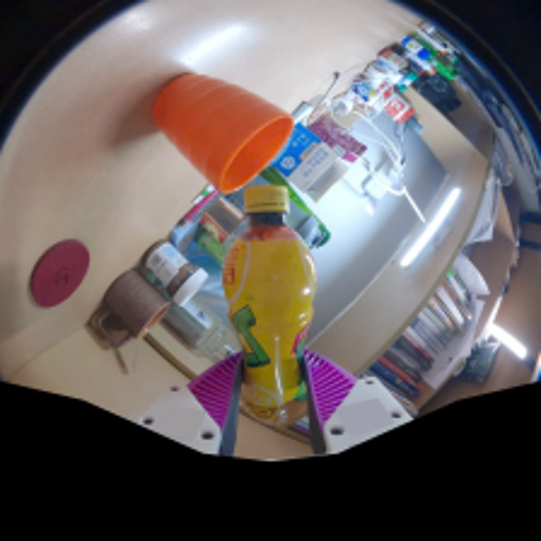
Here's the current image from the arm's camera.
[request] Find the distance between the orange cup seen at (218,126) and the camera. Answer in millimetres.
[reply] The orange cup seen at (218,126) sits about 101 millimetres away.
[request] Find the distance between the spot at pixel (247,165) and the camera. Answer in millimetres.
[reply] The spot at pixel (247,165) sits about 161 millimetres away.
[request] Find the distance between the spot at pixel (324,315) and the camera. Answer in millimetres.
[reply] The spot at pixel (324,315) sits about 737 millimetres away.
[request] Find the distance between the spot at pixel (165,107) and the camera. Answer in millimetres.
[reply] The spot at pixel (165,107) sits about 105 millimetres away.
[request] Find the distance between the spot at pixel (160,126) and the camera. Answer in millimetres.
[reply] The spot at pixel (160,126) sits about 122 millimetres away.
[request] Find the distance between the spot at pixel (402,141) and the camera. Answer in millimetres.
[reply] The spot at pixel (402,141) sits about 503 millimetres away.
